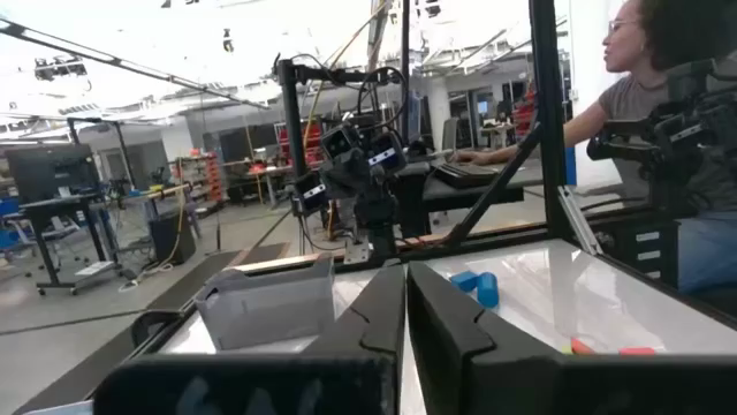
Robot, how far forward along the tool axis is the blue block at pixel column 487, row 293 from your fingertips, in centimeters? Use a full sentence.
Counting only the direction the gripper points, the blue block at pixel column 487, row 293 is ahead of the jaw tips by 28 cm.
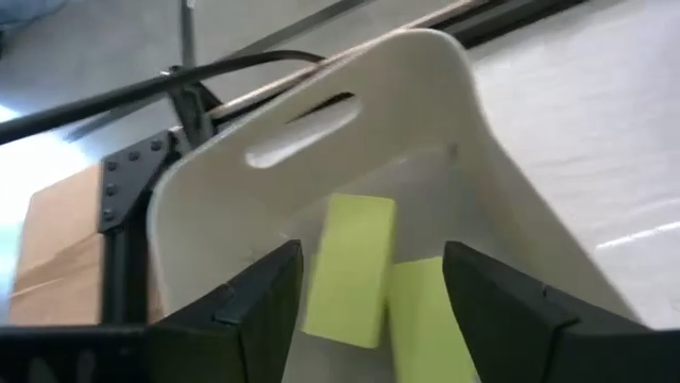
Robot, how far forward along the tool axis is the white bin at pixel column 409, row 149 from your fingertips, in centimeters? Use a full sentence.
Counting only the direction the gripper points, the white bin at pixel column 409, row 149 is ahead of the jaw tips by 10 cm.
